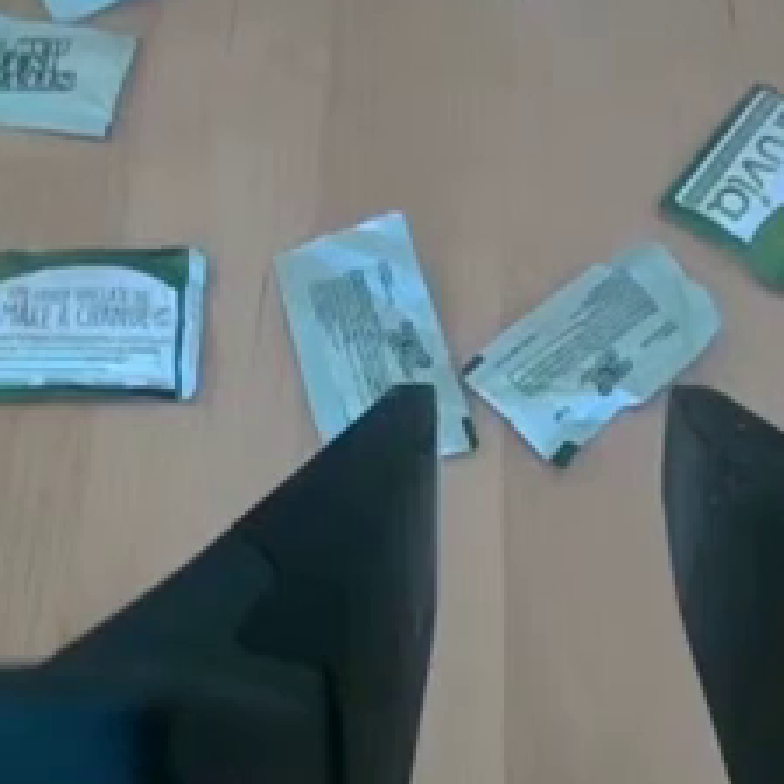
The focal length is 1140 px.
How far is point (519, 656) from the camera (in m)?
0.242
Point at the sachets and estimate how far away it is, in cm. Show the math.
Location: (369, 320)
Edge pixels: (302, 375), (438, 329)
Size in pixels = √((438 - 302)² + (375 - 329)²) = 144 px
Real size ≈ 3.4 cm
Depth = focal length × real size / size in pixels = 1140 × 3.4 / 144 = 26.9 cm
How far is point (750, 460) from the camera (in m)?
0.087
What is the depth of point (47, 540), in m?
0.249
